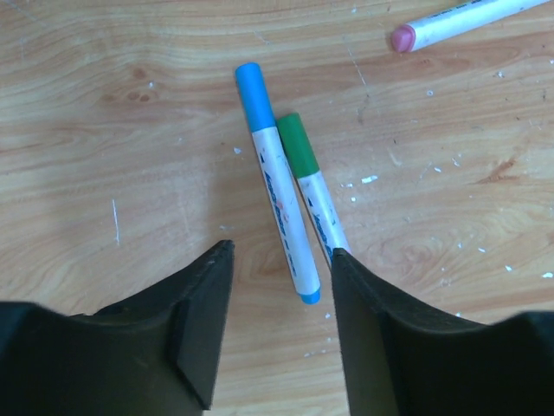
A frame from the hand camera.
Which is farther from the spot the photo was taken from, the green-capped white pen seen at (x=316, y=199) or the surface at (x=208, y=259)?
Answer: The green-capped white pen seen at (x=316, y=199).
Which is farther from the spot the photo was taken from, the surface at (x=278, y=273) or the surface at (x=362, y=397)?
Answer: The surface at (x=278, y=273).
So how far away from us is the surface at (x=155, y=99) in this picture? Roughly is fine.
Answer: About 6 inches.
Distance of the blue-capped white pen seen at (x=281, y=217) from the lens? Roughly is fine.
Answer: About 7 inches.
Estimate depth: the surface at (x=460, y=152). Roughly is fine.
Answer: About 7 inches.
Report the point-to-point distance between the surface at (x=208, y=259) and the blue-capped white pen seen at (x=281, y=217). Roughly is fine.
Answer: About 2 inches.
